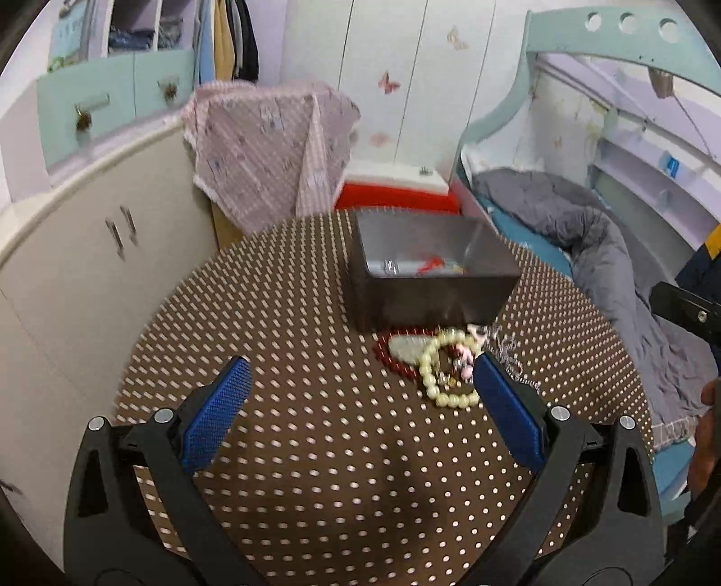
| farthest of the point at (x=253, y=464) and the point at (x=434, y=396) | point at (x=434, y=396) |
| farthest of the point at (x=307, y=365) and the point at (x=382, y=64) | point at (x=382, y=64) |
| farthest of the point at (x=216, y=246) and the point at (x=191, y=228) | point at (x=216, y=246) |
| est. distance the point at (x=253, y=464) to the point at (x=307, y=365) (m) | 0.09 |
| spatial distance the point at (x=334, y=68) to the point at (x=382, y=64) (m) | 0.26 |
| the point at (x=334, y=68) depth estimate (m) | 1.20 |
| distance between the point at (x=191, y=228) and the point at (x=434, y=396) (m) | 1.03 |
